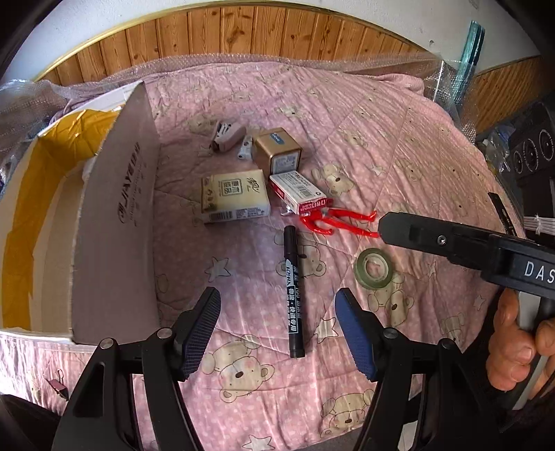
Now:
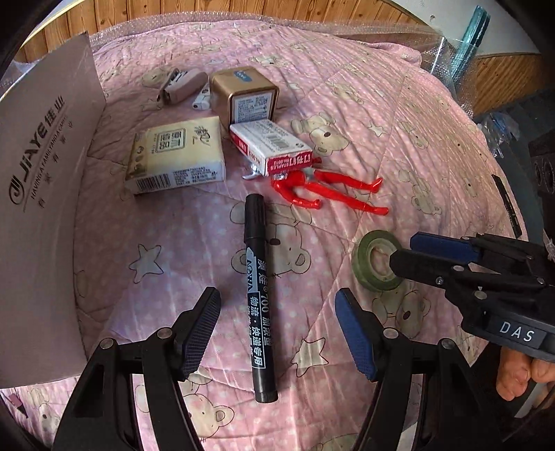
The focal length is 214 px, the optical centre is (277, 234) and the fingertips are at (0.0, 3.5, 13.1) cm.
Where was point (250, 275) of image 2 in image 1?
[289, 276]
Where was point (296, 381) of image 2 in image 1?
[317, 346]
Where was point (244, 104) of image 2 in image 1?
[279, 161]
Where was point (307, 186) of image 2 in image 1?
[323, 220]
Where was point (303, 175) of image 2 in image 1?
[320, 213]
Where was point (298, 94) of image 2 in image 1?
[315, 144]
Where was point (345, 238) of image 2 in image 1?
[349, 254]
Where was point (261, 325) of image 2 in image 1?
[295, 305]
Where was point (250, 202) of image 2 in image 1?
[287, 231]
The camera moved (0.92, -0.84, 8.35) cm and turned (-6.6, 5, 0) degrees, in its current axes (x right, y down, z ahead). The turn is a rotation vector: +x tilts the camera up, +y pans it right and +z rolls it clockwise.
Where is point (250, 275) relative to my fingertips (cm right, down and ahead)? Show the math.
Match in image 1: (289, 276)
Lens distortion: small
With the camera's turn undone = (289, 276) rotated by (6.6, -5, 0) degrees = (270, 251)
Parallax in y = 251 − 275 = -24 px
Pixels from centre = 251 − 234 = 17 px
Depth = (focal length × move down − pixels from centre × move ahead) ÷ parallax = (214 × (-0.84) − 17 × 8.35) ÷ (-24) = (-179.76 − 141.95) ÷ (-24) = -321.71 ÷ (-24) = 13.4 cm
Right of the camera = (x − centre x) × depth ÷ focal length = (250 − 277) × 13.4 ÷ 214 = -1.7 cm
Down from the camera = (y − centre y) × depth ÷ focal length = (275 − 234) × 13.4 ÷ 214 = 2.6 cm
Offset = (right, down, depth) − fingertips = (-1.7, 2.6, 13.4) − (0.0, 3.5, 13.1) = (-1.7, -0.9, 0.3) cm
Is that point where the fingertips would close? maybe
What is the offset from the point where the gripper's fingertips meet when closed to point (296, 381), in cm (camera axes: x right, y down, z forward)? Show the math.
Match in image 1: (317, 346)
Lens distortion: too large to triangulate
Estimated depth ≈ 11.3 cm
Right of the camera ≈ 1.2 cm
Down from the camera ≈ 9.3 cm
Offset = (right, down, depth) − fingertips = (1.2, 9.3, 11.3) − (0.0, 3.5, 13.1) = (1.2, 5.8, -1.8) cm
Is that point where the fingertips would close? no
